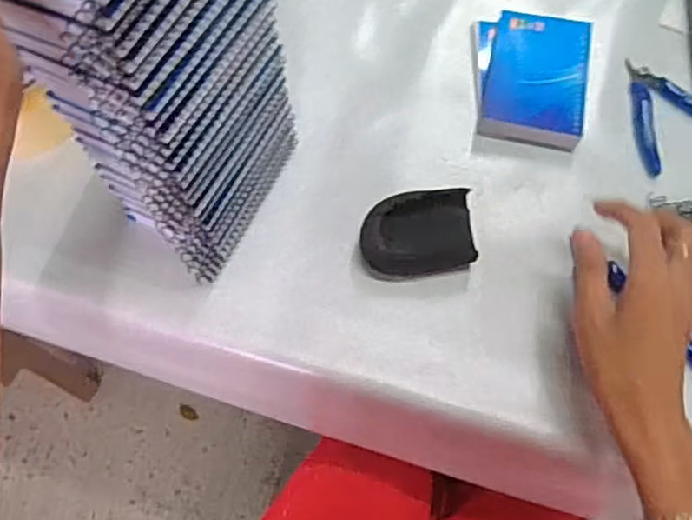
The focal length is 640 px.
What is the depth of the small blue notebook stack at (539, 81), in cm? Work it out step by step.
Edges: (531, 14), (531, 145)
Actual span ≈ 11.6 cm
Apparent span = 145 − 14 = 131 px
Distance from the camera = focal length × actual span / apparent span = 640 × 11.6 / 131 = 56.7 cm
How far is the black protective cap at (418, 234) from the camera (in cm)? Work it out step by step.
Edges: (357, 248), (476, 248)
Actual span ≈ 9.2 cm
Apparent span = 476 − 357 = 119 px
Distance from the camera = focal length × actual span / apparent span = 640 × 9.2 / 119 = 49.5 cm
